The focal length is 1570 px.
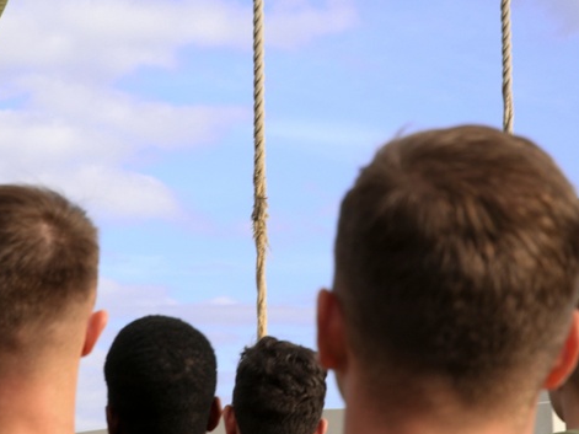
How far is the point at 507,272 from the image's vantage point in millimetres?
1484

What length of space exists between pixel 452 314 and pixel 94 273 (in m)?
1.05

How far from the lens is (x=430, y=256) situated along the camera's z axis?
4.84 feet

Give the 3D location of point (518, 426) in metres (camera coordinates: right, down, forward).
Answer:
(0.22, 0.20, 1.51)

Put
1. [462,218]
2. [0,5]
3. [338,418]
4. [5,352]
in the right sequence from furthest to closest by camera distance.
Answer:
[338,418] > [0,5] > [5,352] > [462,218]

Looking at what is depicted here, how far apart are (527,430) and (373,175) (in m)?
0.29

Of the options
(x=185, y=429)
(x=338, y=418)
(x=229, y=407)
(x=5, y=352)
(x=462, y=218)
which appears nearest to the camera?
(x=462, y=218)

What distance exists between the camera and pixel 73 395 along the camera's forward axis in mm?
2344

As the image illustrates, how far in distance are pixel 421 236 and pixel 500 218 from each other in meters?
0.08

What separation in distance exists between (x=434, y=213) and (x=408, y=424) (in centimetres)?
20

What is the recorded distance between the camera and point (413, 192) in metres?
1.48

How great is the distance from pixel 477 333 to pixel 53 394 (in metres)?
0.98

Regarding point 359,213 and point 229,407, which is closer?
point 359,213

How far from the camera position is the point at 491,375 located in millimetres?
1497

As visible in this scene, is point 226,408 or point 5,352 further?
point 226,408

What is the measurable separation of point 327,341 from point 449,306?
5.7 inches

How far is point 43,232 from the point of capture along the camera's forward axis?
236 cm

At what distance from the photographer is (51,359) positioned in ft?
7.62

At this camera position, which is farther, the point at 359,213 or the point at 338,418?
the point at 338,418

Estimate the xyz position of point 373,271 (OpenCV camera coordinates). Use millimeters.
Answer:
(79, 51, 1492)

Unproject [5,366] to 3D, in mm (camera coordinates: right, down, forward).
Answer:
(-416, 220, 2295)

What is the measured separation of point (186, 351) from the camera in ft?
10.6

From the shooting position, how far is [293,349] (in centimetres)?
373
